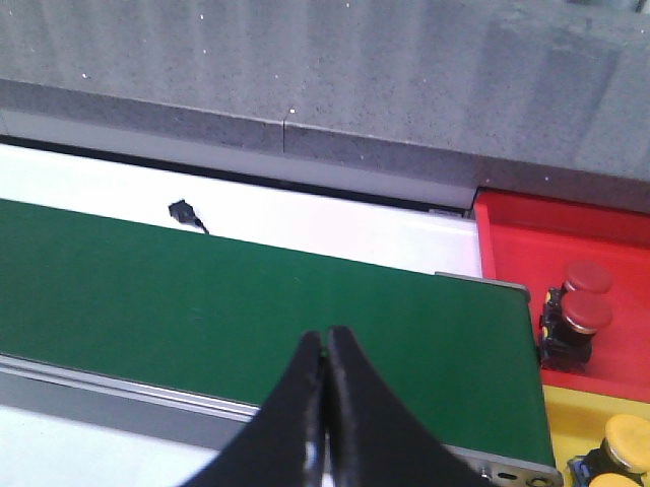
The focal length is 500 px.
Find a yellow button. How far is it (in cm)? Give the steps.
Position in the image: (626, 430)
Opposite edges: (627, 414), (627, 466)
Apparent size = 466 − 414 = 52 px
Real size ≈ 3.3 cm
Distance = focal length × real size / apparent size = 500 × 3.3 / 52 = 31.7 cm
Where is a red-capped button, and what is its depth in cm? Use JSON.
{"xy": [585, 309], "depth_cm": 39.6}
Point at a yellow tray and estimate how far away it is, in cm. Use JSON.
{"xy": [579, 415], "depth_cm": 38.8}
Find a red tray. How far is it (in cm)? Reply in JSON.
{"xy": [529, 235], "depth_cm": 57.8}
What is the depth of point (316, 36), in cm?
73.9
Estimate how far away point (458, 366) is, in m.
0.355
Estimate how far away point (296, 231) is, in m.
0.558
